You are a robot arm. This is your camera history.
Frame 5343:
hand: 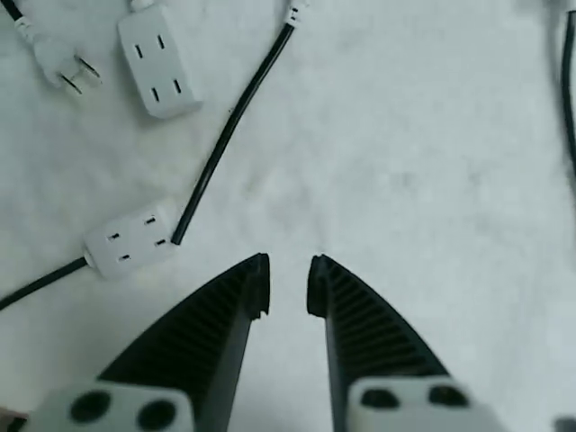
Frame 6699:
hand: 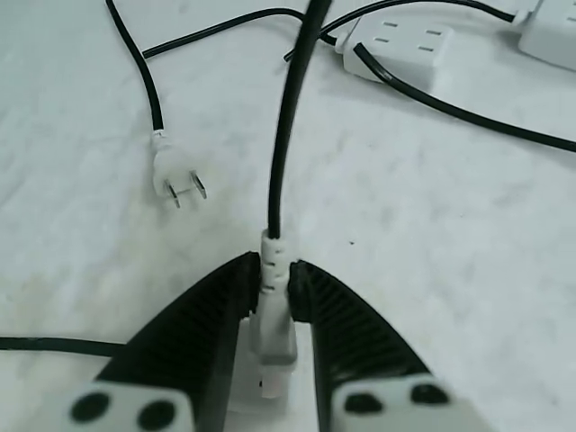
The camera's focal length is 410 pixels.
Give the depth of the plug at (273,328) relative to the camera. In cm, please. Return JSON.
{"estimate_cm": 12.9}

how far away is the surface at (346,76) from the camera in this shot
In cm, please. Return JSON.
{"estimate_cm": 22.4}

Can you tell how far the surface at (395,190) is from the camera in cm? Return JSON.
{"estimate_cm": 18.9}

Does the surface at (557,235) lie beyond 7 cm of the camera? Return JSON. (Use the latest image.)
{"estimate": true}

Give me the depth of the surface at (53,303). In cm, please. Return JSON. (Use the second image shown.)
{"estimate_cm": 19.3}

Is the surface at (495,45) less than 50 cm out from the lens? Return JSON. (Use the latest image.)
{"estimate": true}

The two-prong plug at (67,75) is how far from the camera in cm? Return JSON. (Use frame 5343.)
{"estimate_cm": 22.1}

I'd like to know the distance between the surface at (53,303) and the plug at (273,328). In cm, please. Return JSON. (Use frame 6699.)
{"estimate_cm": 12.2}

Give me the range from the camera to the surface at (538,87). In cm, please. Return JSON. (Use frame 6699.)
{"estimate_cm": 20.3}

